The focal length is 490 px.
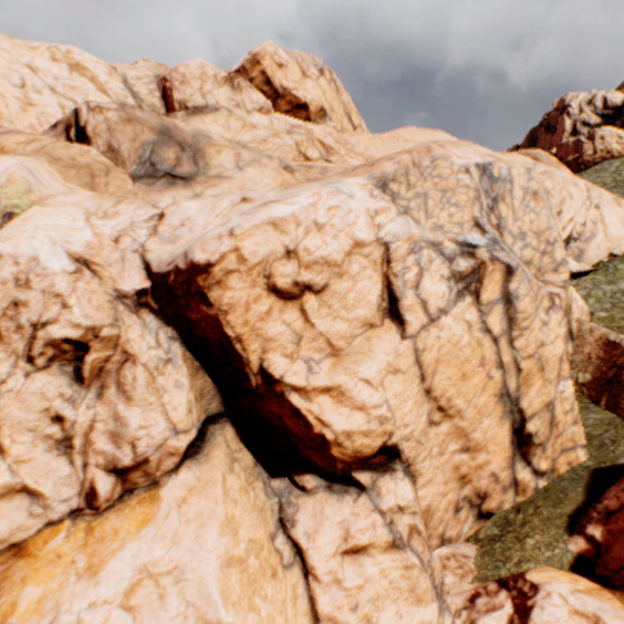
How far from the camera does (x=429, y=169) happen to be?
65.8 ft

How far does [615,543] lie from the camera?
56.3 feet

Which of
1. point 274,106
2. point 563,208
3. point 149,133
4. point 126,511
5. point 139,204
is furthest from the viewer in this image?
point 274,106

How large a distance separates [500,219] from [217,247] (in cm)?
1253

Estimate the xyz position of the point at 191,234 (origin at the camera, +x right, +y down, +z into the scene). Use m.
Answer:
(-4.71, -2.96, 20.01)

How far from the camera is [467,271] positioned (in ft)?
57.3

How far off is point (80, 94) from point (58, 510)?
29199mm

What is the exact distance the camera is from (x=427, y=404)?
1682 centimetres

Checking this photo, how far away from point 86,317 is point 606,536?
20.1m

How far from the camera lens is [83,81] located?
35.2 m

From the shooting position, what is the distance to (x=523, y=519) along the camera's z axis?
787 inches

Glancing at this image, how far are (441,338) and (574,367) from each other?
16.3m

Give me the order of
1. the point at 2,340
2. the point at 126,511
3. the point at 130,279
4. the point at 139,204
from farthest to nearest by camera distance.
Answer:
the point at 139,204, the point at 130,279, the point at 2,340, the point at 126,511

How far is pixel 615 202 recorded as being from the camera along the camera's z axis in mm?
41808

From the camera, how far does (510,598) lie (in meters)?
15.7

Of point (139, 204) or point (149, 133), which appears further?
point (149, 133)

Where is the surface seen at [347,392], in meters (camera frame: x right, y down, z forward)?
(1.16, 2.59, 15.32)

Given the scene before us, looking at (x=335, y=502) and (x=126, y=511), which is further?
(x=335, y=502)

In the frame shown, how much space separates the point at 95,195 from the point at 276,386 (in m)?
13.8

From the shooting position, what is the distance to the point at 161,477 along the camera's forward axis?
14.5m

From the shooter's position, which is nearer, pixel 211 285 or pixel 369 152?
pixel 211 285

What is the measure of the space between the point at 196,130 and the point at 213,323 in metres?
15.1

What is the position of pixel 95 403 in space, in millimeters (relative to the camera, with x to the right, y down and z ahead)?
(-6539, 2814, 14997)
